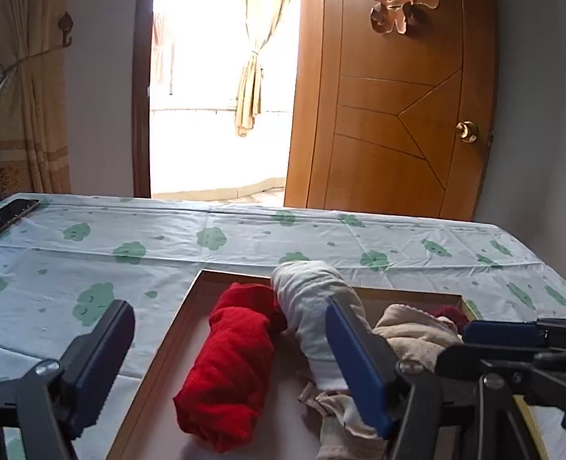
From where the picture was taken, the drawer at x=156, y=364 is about 19 cm away.
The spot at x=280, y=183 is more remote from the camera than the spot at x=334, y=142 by 198 cm.
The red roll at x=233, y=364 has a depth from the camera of 18 cm.
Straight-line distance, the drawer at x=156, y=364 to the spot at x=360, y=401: 16 cm.
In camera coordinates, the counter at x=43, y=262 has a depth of 31 cm.
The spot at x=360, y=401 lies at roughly 8 cm from the camera.
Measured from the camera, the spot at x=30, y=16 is 53 cm away.
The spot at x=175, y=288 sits 32 cm from the camera.
